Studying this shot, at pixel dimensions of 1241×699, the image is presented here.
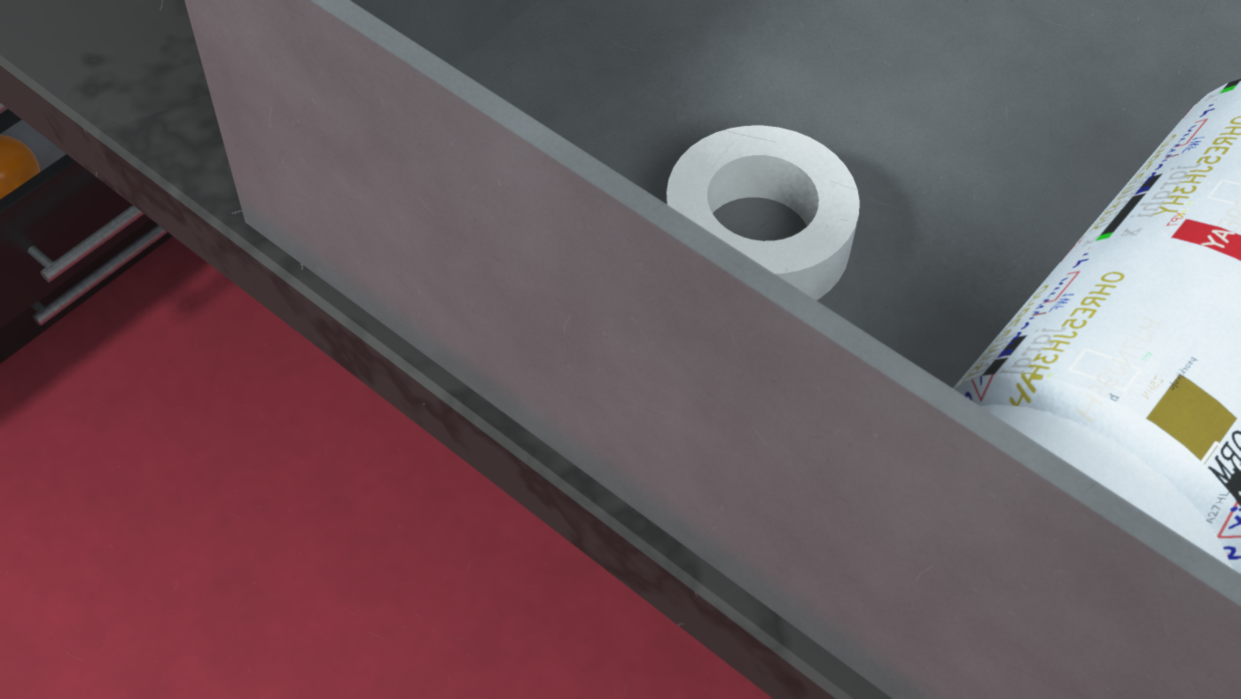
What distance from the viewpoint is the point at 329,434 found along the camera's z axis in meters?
1.413

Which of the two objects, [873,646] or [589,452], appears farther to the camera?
[589,452]

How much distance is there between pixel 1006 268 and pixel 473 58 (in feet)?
0.591

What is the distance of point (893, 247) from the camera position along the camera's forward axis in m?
0.469

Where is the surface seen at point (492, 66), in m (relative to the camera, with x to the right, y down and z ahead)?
(-0.041, -0.091, 0.508)

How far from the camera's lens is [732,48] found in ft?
1.687

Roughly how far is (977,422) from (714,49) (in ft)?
0.809

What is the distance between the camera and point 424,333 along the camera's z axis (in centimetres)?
43.8

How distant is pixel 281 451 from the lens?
140.1 cm

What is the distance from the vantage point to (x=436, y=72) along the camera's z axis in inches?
13.56

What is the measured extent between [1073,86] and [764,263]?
0.454 feet

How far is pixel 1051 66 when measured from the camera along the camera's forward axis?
51.3 centimetres

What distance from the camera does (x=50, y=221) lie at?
50.60 inches

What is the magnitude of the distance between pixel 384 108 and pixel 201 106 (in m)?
0.154

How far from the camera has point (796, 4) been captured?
52.6 centimetres

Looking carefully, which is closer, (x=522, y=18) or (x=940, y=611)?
(x=940, y=611)

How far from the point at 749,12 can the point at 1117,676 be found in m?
0.277

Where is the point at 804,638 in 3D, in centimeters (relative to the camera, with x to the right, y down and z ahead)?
(4.6, 7.3, 40.1)

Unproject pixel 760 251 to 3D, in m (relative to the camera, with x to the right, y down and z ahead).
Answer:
(0.039, -0.027, 0.443)

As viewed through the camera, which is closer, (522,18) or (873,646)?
(873,646)

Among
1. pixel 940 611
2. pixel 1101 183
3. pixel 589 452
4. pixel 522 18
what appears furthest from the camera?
pixel 522 18

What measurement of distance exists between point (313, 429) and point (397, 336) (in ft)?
3.248

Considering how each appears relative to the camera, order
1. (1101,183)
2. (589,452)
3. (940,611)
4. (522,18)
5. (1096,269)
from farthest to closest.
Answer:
1. (522,18)
2. (1101,183)
3. (589,452)
4. (1096,269)
5. (940,611)
